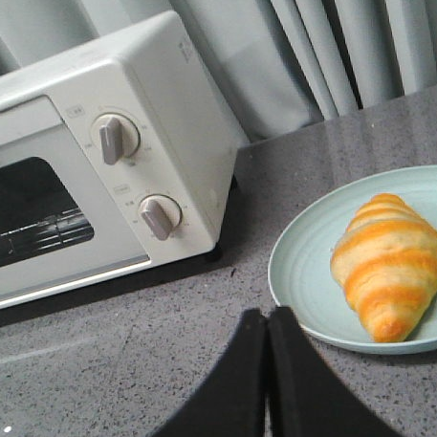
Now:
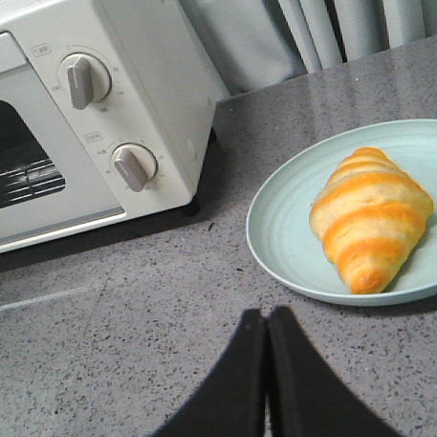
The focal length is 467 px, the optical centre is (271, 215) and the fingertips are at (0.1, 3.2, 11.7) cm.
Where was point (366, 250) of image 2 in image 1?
[387, 297]
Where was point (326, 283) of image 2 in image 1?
[349, 331]
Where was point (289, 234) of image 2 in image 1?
[310, 281]
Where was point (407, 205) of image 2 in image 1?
[427, 251]
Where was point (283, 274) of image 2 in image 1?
[305, 321]
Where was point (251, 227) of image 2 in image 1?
[273, 273]
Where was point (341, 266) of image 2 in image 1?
[363, 313]
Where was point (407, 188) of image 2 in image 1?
[426, 235]
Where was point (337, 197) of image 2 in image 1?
[357, 244]
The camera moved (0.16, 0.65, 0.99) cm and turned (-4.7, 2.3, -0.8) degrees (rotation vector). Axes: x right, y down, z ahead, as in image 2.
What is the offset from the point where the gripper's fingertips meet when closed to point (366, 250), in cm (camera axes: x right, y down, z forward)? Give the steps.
Match in image 1: (387, 297)
Lens distortion: small
Without the rotation = (387, 297) rotated by (4.7, -2.3, 0.8) degrees = (365, 259)
Shift in y = 259 - 250 = 9 px, too small to triangulate
Depth ≈ 28.7 cm
Right of the camera = (x - centre x) · depth / focal length = (366 - 271) · 28.7 / 467 = 5.8 cm
Down from the camera = (y - centre y) · depth / focal length = (250 - 215) · 28.7 / 467 = 2.2 cm
From the fingertips = (right, down, depth) - fingertips = (5.8, 2.2, 28.7) - (0.1, 3.2, 11.7) = (5.7, -1.0, 17.0) cm
Between the fingers? no
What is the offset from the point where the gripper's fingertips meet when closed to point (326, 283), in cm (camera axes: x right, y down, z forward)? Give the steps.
Match in image 1: (349, 331)
Lens distortion: small
Without the rotation = (349, 331) rotated by (4.7, -2.3, 0.8) degrees = (327, 291)
Shift in y = 291 - 283 = 8 px, too small to triangulate
Depth ≈ 31.3 cm
Right of the camera = (x - centre x) · depth / focal length = (326 - 271) · 31.3 / 467 = 3.7 cm
Down from the camera = (y - centre y) · depth / focal length = (283 - 215) · 31.3 / 467 = 4.6 cm
From the fingertips = (right, down, depth) - fingertips = (3.7, 4.6, 31.3) - (0.1, 3.2, 11.7) = (3.6, 1.4, 19.6) cm
Between the fingers? no
